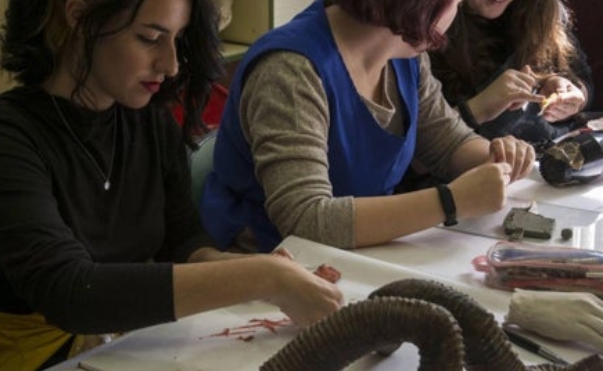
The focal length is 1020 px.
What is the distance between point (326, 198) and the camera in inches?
60.1

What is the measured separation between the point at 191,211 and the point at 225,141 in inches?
5.6

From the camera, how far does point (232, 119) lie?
168cm

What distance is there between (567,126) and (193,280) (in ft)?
4.44

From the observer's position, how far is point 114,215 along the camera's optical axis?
4.92ft

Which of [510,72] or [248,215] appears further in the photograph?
[510,72]

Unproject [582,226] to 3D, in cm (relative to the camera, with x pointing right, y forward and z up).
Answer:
(45, 162, -6)

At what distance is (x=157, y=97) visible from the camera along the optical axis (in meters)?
1.55

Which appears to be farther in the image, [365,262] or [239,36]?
[239,36]

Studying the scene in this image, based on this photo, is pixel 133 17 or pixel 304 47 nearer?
pixel 133 17

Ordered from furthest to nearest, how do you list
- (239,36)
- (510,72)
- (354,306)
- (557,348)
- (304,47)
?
(239,36), (510,72), (304,47), (557,348), (354,306)

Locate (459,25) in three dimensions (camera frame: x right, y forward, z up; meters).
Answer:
(0.32, 2.06, 0.33)

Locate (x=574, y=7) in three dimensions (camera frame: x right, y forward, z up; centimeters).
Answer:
(70, 260, 46)

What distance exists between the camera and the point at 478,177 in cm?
160

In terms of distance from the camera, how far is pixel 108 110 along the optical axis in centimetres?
149

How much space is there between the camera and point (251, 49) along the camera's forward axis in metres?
1.63

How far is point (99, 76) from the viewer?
1.41 m

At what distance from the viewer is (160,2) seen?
1.37m

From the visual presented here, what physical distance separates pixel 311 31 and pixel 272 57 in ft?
0.31

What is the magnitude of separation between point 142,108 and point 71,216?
8.8 inches

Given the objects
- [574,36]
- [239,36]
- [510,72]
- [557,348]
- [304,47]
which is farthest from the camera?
[239,36]

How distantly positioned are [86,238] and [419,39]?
0.62m

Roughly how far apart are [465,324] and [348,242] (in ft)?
1.46
